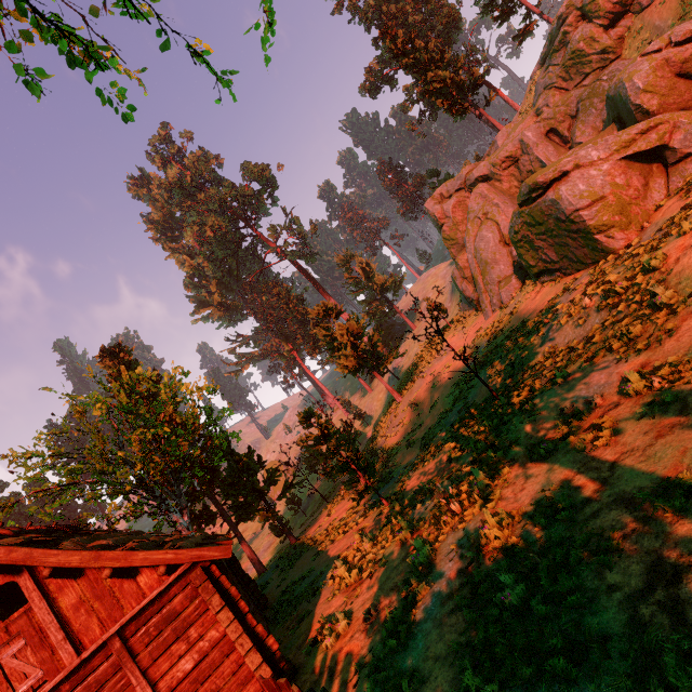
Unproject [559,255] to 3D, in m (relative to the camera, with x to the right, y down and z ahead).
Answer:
(10.84, -4.58, 17.56)

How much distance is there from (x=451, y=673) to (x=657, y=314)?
32.5 feet

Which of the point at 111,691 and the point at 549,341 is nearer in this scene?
the point at 111,691

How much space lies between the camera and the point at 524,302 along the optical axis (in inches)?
810

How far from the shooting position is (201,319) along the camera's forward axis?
214 ft

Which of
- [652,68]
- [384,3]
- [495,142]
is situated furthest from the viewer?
[384,3]

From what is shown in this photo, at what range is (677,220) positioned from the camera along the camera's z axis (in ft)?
38.7

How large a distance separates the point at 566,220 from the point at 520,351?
6.73m

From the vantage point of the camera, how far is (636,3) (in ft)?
67.2

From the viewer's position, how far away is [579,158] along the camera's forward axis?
1536 cm

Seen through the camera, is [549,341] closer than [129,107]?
No

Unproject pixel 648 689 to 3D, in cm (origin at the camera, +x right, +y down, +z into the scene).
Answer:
(280, 318, 321)

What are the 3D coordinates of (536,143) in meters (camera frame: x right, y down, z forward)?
(13.66, -14.51, 24.77)

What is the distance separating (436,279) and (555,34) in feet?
119

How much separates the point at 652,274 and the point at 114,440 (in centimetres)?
2417

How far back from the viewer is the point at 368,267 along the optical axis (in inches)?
1987

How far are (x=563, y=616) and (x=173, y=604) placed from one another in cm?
837

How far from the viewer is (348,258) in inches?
2076

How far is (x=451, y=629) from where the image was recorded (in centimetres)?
583

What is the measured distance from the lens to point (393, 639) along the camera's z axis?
21.4ft

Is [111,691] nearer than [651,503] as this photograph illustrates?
No

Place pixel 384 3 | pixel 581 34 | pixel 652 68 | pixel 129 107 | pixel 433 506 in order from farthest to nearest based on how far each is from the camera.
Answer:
1. pixel 384 3
2. pixel 581 34
3. pixel 652 68
4. pixel 433 506
5. pixel 129 107

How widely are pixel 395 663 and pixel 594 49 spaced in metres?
33.0
